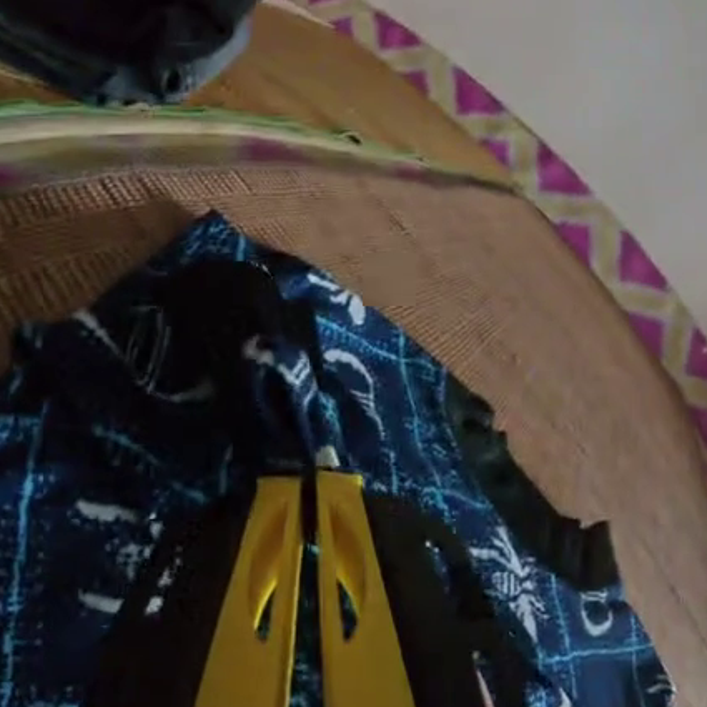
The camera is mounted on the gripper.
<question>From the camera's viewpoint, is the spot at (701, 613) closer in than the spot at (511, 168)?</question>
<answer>yes</answer>
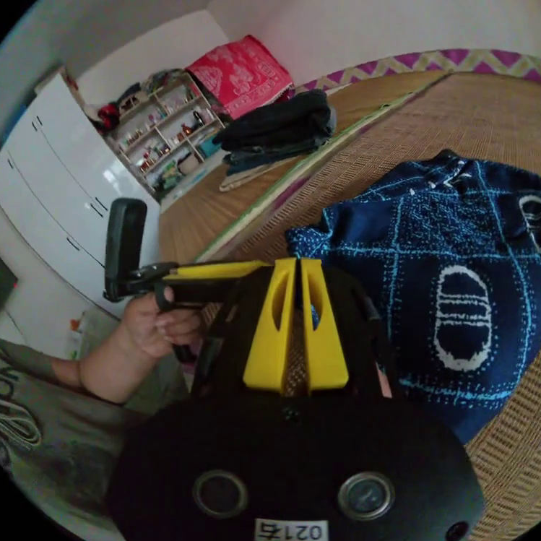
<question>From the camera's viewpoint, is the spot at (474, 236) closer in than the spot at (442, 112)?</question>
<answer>yes</answer>
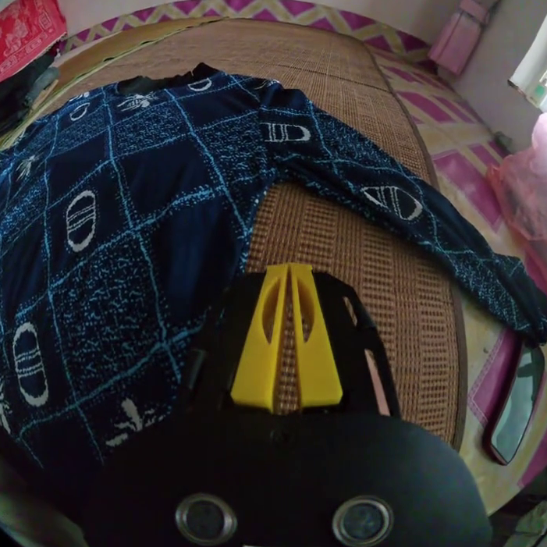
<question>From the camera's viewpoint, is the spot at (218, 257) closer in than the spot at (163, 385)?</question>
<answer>no</answer>
